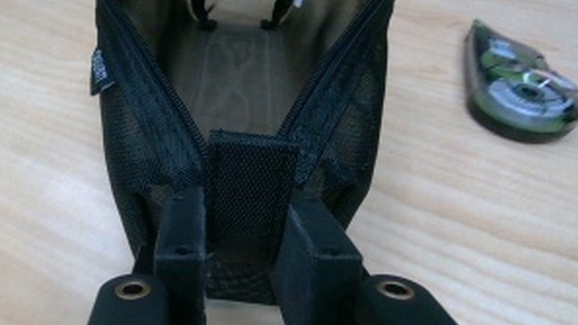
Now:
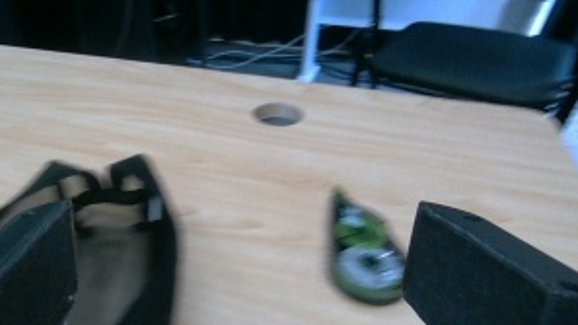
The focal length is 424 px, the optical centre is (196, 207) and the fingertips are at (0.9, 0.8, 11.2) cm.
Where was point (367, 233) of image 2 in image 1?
[521, 65]
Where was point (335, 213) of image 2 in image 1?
[477, 45]
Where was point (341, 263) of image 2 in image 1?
[490, 93]
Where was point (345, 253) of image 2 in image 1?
[493, 84]
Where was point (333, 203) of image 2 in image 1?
[475, 35]
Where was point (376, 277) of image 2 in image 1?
[538, 106]
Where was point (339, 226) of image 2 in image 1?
[486, 57]
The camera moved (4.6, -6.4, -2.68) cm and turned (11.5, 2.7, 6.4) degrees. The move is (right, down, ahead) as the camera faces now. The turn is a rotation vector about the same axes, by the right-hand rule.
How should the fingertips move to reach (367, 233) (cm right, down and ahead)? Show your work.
In image 1: (521, 65)
Lens distortion: small
Corrected for the turn = (521, 65) rotated by (-11.5, -2.7, -6.4) degrees = (463, 127)
Shift in y = 127 − 233 = -106 px
Pixels from centre = 127 − 207 = -80 px
Depth = (focal length × move down − pixels from centre × move ahead) ÷ shift = (424 × (-6.4) − (-80) × (-2.68)) ÷ (-106) = (-2713.6 − 214.4) ÷ (-106) = -2928 ÷ (-106) = 27.6 cm
Right of the camera = (x − centre x) × depth ÷ focal length = (367 − 196) × 27.6 ÷ 424 = 11.1 cm
Down from the camera = (y − centre y) × depth ÷ focal length = (233 − 207) × 27.6 ÷ 424 = 1.7 cm
Offset = (right, down, depth) − fingertips = (11.1, 1.7, 27.6) − (0.9, 0.8, 11.2) = (10.2, 0.9, 16.4) cm
Is that point where the fingertips would close? no
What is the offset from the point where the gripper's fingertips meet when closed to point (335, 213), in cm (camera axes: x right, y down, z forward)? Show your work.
In image 1: (477, 45)
Lens distortion: small
Corrected for the turn = (477, 45) rotated by (-11.5, -2.7, -6.4) degrees = (420, 114)
Shift in y = 114 − 213 = -99 px
Pixels from centre = 114 − 207 = -93 px
Depth = (focal length × move down − pixels from centre × move ahead) ÷ shift = (424 × (-6.4) − (-93) × (-2.68)) ÷ (-99) = (-2713.6 − 249.24) ÷ (-99) = -2962.84 ÷ (-99) = 29.9 cm
Right of the camera = (x − centre x) × depth ÷ focal length = (335 − 196) × 29.9 ÷ 424 = 9.8 cm
Down from the camera = (y − centre y) × depth ÷ focal length = (213 − 207) × 29.9 ÷ 424 = 0.4 cm
Offset = (right, down, depth) − fingertips = (9.8, 0.4, 29.9) − (0.9, 0.8, 11.2) = (8.9, -0.4, 18.7) cm
Is that point where the fingertips would close? no
